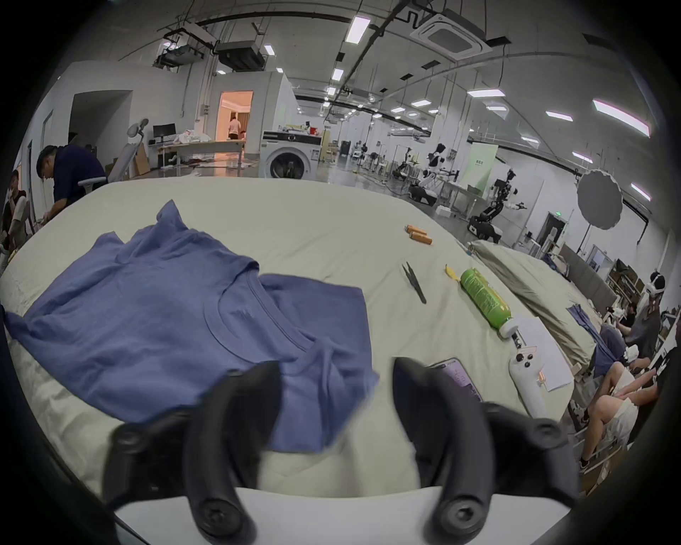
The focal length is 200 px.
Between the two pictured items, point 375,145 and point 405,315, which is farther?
point 375,145

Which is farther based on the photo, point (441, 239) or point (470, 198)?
point (470, 198)

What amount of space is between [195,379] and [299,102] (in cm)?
889.8

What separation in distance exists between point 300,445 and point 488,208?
4436 mm

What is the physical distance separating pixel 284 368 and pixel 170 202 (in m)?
0.444

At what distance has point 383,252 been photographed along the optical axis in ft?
1.506

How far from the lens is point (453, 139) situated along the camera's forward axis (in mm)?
5088

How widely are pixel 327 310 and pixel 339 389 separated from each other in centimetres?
11.2

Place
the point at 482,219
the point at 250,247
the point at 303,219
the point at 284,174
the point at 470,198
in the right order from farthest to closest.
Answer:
the point at 470,198, the point at 482,219, the point at 284,174, the point at 303,219, the point at 250,247

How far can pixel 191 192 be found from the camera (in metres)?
0.589

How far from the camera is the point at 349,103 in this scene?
5917mm

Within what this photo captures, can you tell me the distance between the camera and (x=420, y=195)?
427.2cm

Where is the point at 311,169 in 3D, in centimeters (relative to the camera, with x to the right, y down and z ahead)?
(-28.9, -104.6, 185.6)

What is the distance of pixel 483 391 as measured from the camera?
198mm

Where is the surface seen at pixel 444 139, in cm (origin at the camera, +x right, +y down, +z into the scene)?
(343.3, -439.6, 510.7)

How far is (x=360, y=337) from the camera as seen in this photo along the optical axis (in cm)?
24.6

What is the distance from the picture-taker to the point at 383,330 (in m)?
0.268

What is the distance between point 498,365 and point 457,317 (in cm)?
11.7

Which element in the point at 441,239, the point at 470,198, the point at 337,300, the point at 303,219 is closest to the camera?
the point at 337,300

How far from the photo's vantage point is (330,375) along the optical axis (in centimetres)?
19.1

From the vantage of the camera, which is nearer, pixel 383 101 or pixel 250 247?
pixel 250 247

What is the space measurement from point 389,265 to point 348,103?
27.702 feet

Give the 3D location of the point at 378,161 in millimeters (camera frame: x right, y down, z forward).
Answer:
(1421, -4153, 6717)
